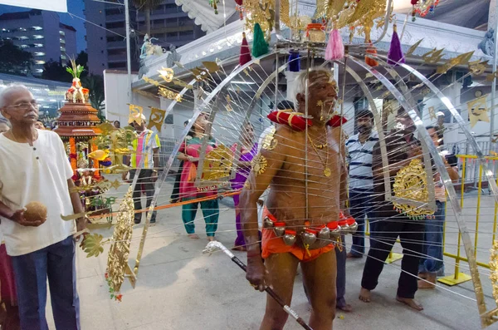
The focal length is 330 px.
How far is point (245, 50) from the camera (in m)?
1.871
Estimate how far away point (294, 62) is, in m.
2.123
